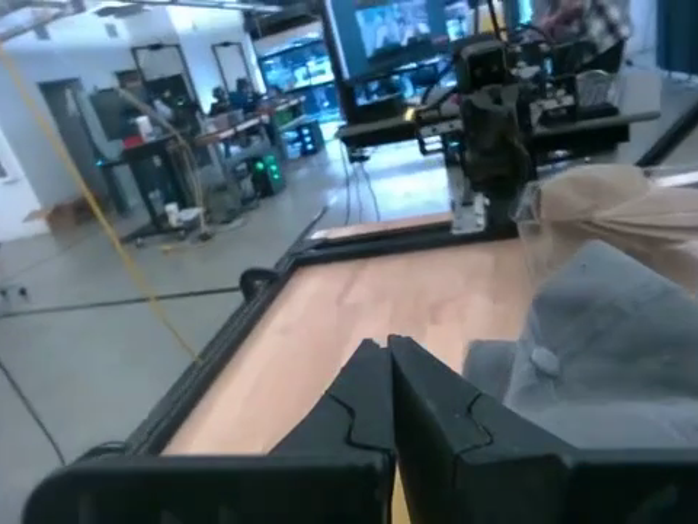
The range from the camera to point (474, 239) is 77.1 cm.
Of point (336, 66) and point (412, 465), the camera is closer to point (412, 465).
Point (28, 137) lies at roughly 500.7 cm from the camera.
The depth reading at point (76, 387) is 231.2 cm.
